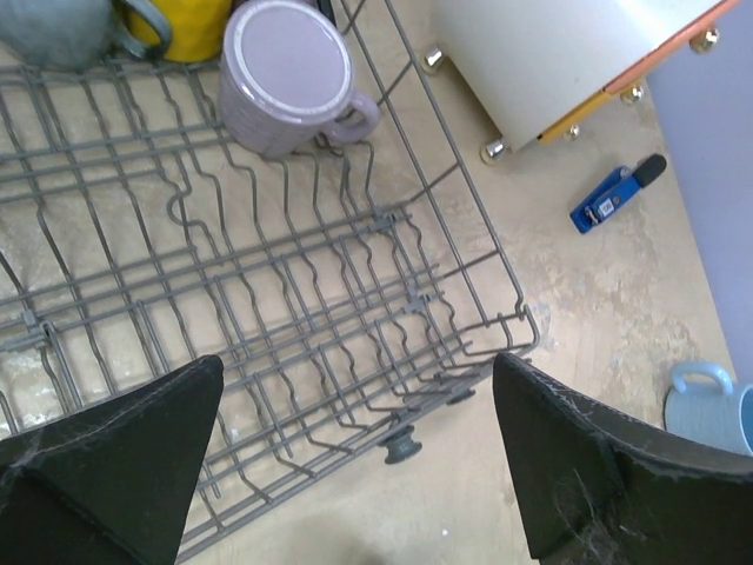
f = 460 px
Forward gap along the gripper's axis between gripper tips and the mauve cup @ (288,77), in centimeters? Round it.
26
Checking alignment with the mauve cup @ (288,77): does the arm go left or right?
left
